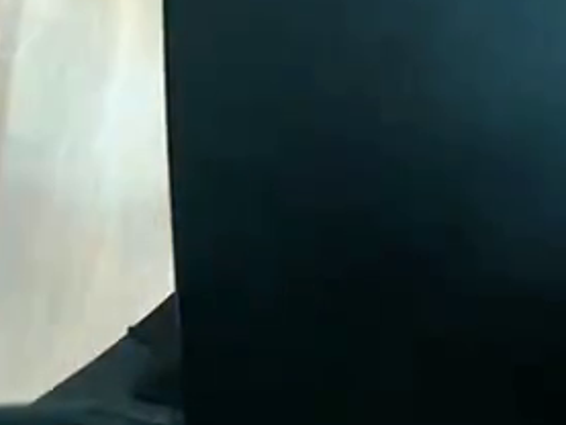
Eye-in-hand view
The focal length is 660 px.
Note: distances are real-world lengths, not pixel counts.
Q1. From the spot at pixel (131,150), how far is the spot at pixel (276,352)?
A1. Measured point to point, the spot at pixel (131,150) and the spot at pixel (276,352) are 252mm apart.

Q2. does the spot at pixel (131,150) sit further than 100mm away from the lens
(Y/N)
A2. Y

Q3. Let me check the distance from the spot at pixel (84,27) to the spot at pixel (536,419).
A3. Measured point to point, the spot at pixel (84,27) and the spot at pixel (536,419) are 293mm apart.

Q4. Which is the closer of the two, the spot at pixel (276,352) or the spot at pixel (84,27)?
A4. Looking at the spot at pixel (276,352) and the spot at pixel (84,27), what sits nearer the lens is the spot at pixel (276,352).

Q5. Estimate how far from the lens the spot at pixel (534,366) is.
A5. The depth at the spot at pixel (534,366) is 62mm.

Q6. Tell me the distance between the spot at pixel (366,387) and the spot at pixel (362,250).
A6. The spot at pixel (366,387) and the spot at pixel (362,250) sit about 13mm from each other.

